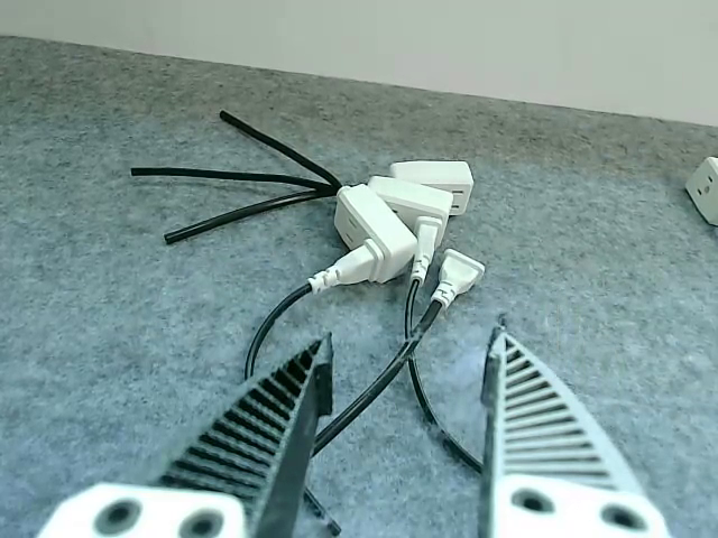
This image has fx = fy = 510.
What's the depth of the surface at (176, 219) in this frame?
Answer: 27.1cm
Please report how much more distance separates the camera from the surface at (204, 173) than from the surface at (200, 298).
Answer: 5.9cm
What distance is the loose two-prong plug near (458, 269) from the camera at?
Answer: 26.1cm
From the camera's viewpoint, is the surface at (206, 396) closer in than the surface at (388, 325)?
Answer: yes
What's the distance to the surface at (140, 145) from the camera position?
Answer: 31.2cm
